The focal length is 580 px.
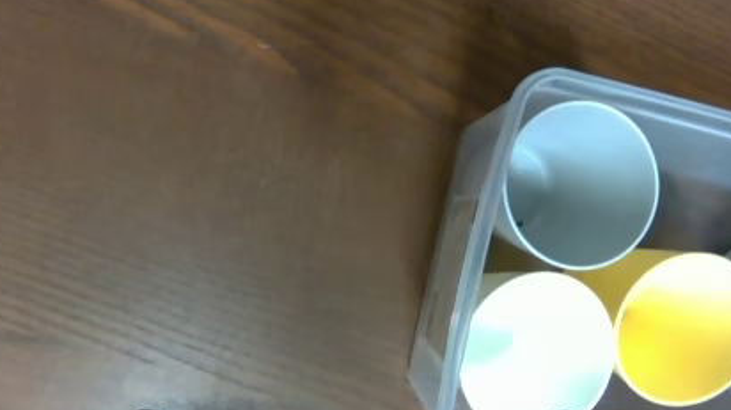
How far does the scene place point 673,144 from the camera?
0.319 m

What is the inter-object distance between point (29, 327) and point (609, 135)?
12.52 inches

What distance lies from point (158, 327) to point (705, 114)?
301 mm

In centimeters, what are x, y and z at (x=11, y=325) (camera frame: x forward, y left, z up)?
(30.4, 19.3, -6.6)

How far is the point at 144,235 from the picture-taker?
1.039 feet

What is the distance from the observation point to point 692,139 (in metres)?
0.302

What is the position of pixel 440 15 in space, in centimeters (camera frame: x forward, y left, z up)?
(34.6, -4.4, 11.1)

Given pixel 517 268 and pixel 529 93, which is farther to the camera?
pixel 517 268

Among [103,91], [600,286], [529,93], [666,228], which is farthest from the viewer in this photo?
[666,228]

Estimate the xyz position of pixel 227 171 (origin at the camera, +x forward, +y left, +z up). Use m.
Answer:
(0.325, 0.078, 0.019)

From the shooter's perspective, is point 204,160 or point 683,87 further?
point 683,87

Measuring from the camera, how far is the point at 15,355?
0.999 ft

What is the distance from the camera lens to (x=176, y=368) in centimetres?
32.0

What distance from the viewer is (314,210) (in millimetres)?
334

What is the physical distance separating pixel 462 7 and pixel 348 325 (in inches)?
7.84

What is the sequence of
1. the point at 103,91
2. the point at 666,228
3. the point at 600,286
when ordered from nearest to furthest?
1. the point at 600,286
2. the point at 103,91
3. the point at 666,228

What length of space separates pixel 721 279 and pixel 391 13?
223 millimetres

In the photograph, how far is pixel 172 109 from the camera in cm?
31.9

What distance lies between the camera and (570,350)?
0.880 feet

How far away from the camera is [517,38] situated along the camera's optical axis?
355 millimetres

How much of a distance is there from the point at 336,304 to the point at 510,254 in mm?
104

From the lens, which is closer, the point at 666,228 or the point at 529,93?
the point at 529,93

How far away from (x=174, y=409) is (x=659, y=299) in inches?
10.52
